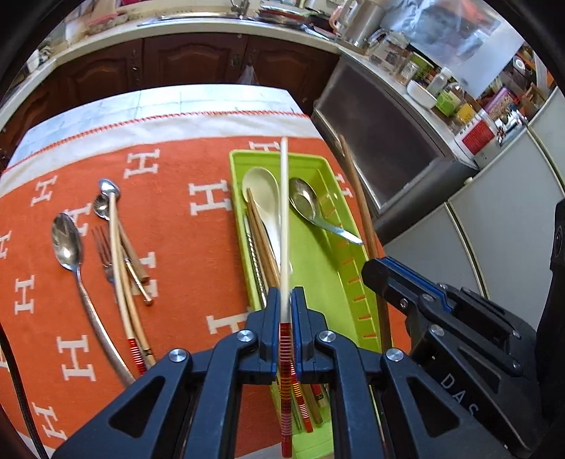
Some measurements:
From the camera's viewpoint, the farther of point (x=364, y=179) and point (x=189, y=159) is point (x=364, y=179).
Of point (x=373, y=358) and point (x=272, y=321), the camera is farther from point (x=272, y=321).
When point (x=162, y=73) and point (x=177, y=189) are compared by distance to the camera, the closer is point (x=177, y=189).
Taking depth into account, point (x=189, y=159) and point (x=364, y=179) are 60 cm apart.
The distance between the lens and point (x=141, y=314) is 16 cm.
